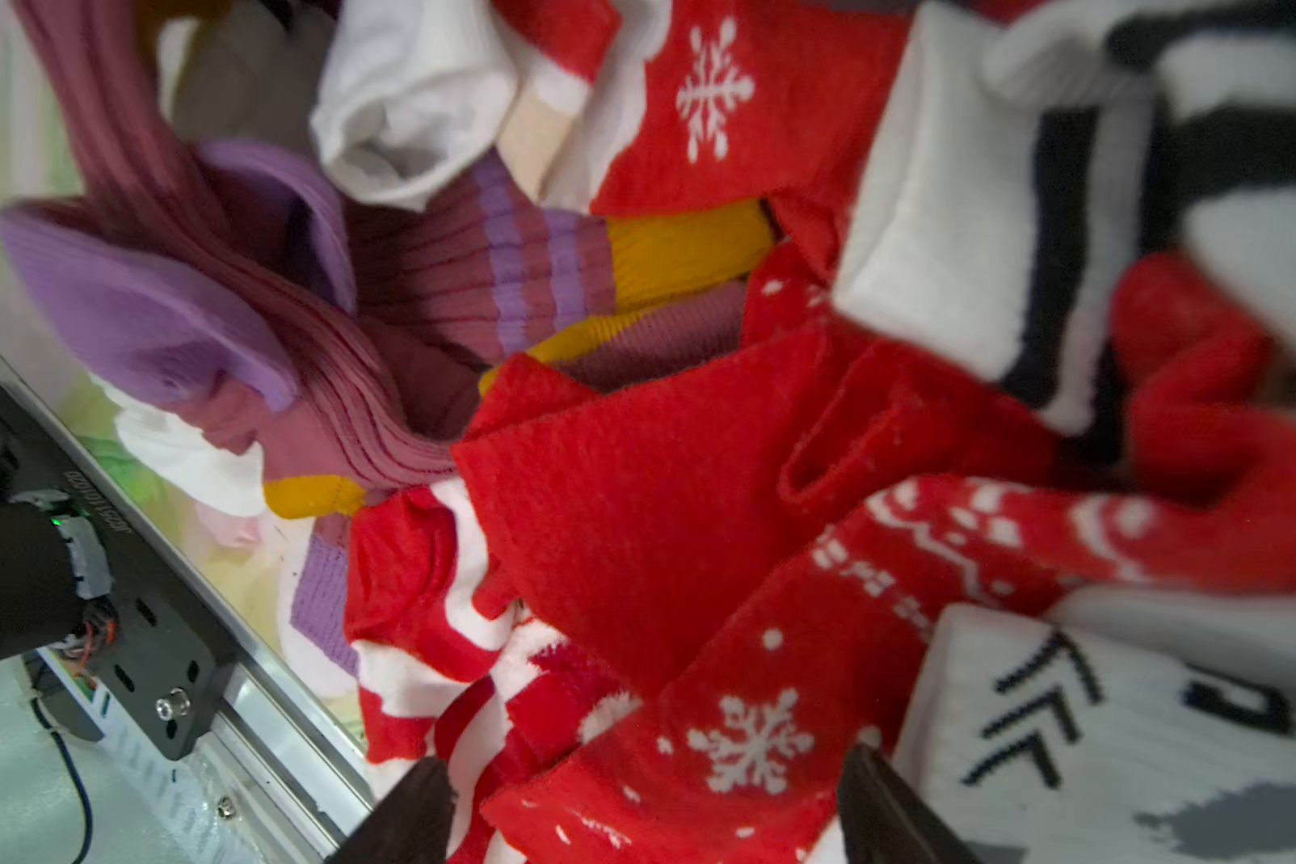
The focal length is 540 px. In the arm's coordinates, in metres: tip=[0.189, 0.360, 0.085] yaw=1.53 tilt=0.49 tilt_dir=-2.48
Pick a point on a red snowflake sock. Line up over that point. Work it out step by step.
Red snowflake sock: pixel (746, 756)
Spot straight below the gripper: (656, 756)
Error right in the picture ≈ 0.016 m
Error up in the picture ≈ 0.002 m
Picture right, in the arm's axes = (cos(yaw), sin(yaw)) = (cos(1.53), sin(1.53)) = (0.041, 0.999)
Picture up, in the arm's axes = (-sin(yaw), cos(yaw)) = (-0.999, 0.041)
Move = error right × picture right + error up × picture up = 0.016 × (0.041, 0.999) + 0.002 × (-0.999, 0.041) = (-0.001, 0.016) m
Goal = tip + move = (0.189, 0.360) + (-0.001, 0.016) = (0.188, 0.376) m
Distance to move = √((-0.001)² + 0.016²) = 0.016 m
Lined up before moving (within 0.02 m)? 0.016 < 0.02, so yes
